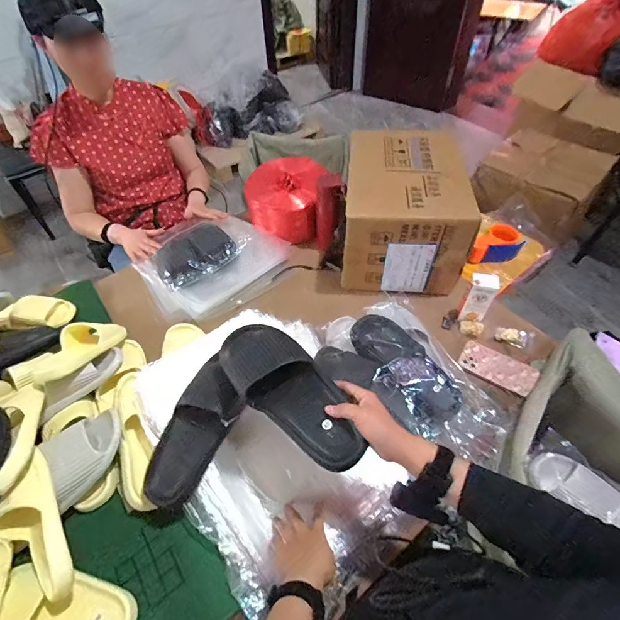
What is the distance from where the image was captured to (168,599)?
1.856 feet

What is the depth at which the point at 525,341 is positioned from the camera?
80.7 centimetres

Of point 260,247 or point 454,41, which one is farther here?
point 454,41

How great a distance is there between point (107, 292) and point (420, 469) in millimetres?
877

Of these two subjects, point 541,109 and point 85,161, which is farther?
point 541,109

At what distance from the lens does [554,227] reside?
1.673 metres

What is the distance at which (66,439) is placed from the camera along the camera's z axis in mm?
626

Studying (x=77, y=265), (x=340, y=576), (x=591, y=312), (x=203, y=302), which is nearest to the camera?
(x=340, y=576)

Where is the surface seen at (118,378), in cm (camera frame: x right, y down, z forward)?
(-38.5, 13.7, 73.1)

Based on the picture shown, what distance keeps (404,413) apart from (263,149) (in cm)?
116.6

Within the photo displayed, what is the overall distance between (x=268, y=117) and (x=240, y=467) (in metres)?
2.155

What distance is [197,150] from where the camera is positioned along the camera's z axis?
212.9 centimetres

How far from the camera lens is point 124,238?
1038 mm

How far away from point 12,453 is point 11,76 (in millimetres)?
1987

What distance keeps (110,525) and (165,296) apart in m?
0.523

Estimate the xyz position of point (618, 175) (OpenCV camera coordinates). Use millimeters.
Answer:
(1206, -525, 1420)

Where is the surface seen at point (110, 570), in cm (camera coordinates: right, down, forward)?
(-31.6, 41.3, 57.8)

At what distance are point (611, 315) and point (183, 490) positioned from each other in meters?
1.799

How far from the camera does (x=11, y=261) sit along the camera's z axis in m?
1.879

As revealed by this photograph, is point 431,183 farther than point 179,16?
No

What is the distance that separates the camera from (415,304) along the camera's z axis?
2.938 ft

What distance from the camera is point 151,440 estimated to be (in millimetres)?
638

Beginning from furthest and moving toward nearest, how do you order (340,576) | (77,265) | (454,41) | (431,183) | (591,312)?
(454,41) → (77,265) → (591,312) → (431,183) → (340,576)
